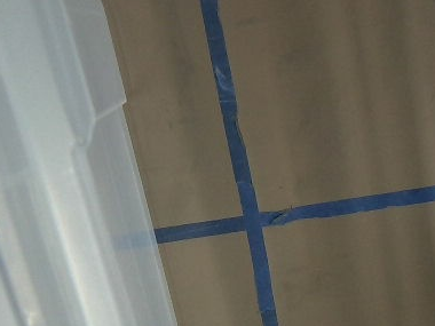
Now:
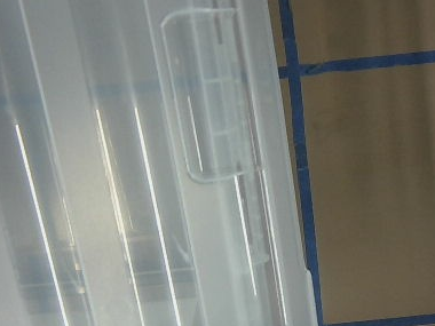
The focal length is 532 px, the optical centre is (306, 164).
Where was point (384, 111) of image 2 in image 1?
[376, 264]
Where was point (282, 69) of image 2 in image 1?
[237, 220]
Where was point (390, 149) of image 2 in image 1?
[387, 309]
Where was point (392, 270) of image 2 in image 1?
out of view
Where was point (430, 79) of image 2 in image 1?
out of view
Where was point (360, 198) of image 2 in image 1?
out of view
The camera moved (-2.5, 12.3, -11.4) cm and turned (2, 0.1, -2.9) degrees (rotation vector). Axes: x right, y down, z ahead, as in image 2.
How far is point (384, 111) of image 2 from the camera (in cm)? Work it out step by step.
In image 1: (376, 264)
Lens distortion: small
Corrected for the turn = (376, 264) rotated by (-2, -0.1, 2.9) degrees = (370, 287)
Parallax in y = 287 - 111 = 176 px
Pixels from centre = 287 - 164 = 123 px
Depth = (focal length * move down - pixels from centre * move ahead) / parallax = (532 * 12.3 - 123 * (-11.4)) / 176 = (6543.6 - (-1402.2)) / 176 = 7945.8 / 176 = 45.1 cm
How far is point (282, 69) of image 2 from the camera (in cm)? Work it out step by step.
In image 1: (237, 220)
Lens distortion: small
Corrected for the turn = (237, 220) rotated by (-2, -0.1, 2.9) degrees = (233, 235)
Parallax in y = 235 - 69 = 166 px
Pixels from centre = 235 - 164 = 71 px
Depth = (focal length * move down - pixels from centre * move ahead) / parallax = (532 * 12.3 - 71 * (-11.4)) / 166 = (6543.6 - (-809.4)) / 166 = 7353 / 166 = 44.3 cm
